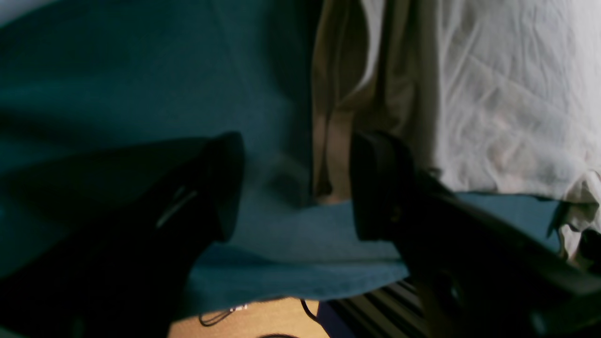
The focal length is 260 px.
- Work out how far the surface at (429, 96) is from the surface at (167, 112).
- About 120 millimeters.
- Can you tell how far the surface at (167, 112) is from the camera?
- It's 103 millimeters away.
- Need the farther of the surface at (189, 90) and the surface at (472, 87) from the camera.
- The farther one is the surface at (472, 87).
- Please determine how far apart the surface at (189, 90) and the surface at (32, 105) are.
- roughly 50 millimeters
